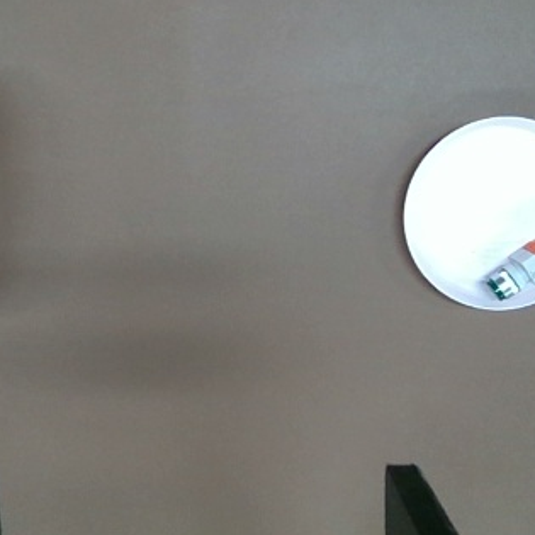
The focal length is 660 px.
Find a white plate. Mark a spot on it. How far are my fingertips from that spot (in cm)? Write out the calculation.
Where the fingertips would meet: at (191, 479), depth ≈ 16.4 cm
White plate: at (505, 182), depth ≈ 63.0 cm
Forward = object depth − fingertip depth = 63.0 − 16.4 = 46.6 cm
Right of the fingertips ≈ 27.1 cm
Down from the fingertips ≈ -11.5 cm
Total distance = √(forward² + right² + down²) = √(46.6² + 27.1² + (-11.5)²) = 55.1 cm
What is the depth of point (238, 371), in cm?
67.7
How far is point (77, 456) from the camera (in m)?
0.70
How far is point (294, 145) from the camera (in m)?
0.64
